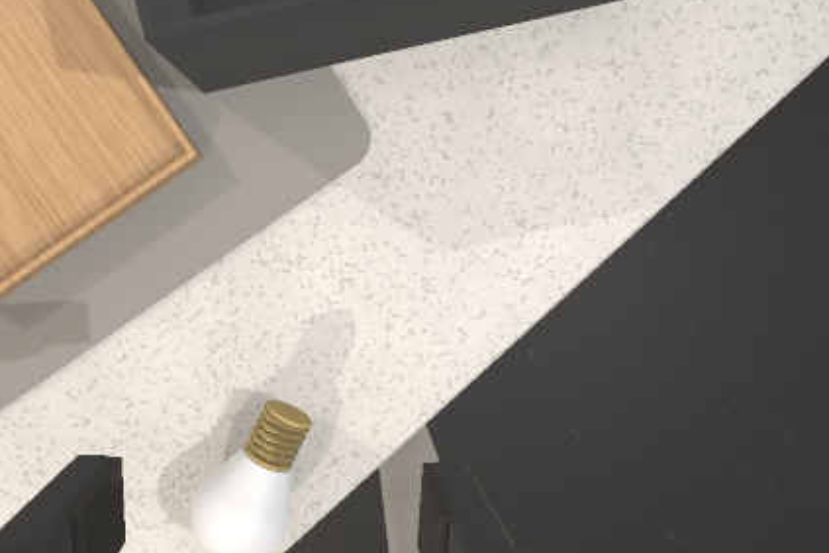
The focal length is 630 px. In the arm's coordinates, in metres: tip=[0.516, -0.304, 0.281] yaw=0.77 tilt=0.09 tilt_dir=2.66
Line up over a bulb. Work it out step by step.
Bulb: pixel (251, 489)
Going straight down, the gripper lands at: (321, 332)
Gap right in the image ~ -0.029 m
Gap up in the image ~ -0.068 m
Image right, in the arm's axes = (cos(yaw), sin(yaw)) = (cos(0.77), sin(0.77)) = (0.718, 0.696)
Image up, in the arm's axes = (-sin(yaw), cos(yaw)) = (-0.696, 0.718)
Move = gap right * image right + gap up * image up = -0.029 * (0.718, 0.696) + (-0.068) * (-0.696, 0.718) = (0.027, -0.069) m
New position = tip + move = (0.516, -0.304) + (0.027, -0.069) = (0.543, -0.373) m
Distance to move = sqrt(0.027**2 + (-0.069)**2) = 0.074 m
Already lined up (within 0.02 m)? 0.074 >= 0.02, so no
